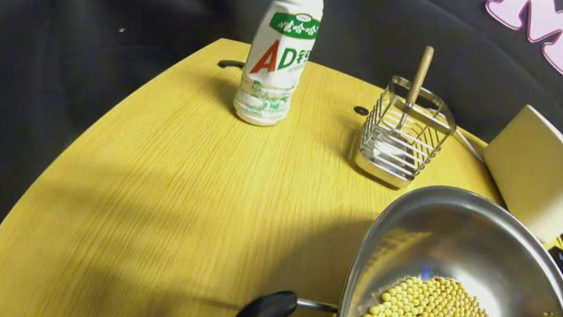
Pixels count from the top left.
(1) closer to camera: the spot at pixel [251, 158] or the spot at pixel [110, 213]? Format: JSON
Solution: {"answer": "spot at pixel [110, 213]"}
(2) Depth reading at the wooden table at pixel [116, 223] in m? Format: JSON
Solution: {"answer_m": 0.170}
(3) Check whether the steel pot at pixel [454, 240] lies at a greater depth than the milk bottle at pixel [280, 54]. Format: JSON
Solution: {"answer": false}
(4) Give me the depth of the spot at pixel [246, 148]. Report lengths in m. Format: JSON
Solution: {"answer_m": 0.276}
(5) The spot at pixel [349, 93] vs the spot at pixel [512, 207]: is the first one farther from the camera? Format: JSON
Solution: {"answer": true}
(6) which is nearer, the spot at pixel [146, 168] or the spot at pixel [307, 191]
Format: JSON
Solution: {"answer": "spot at pixel [146, 168]"}
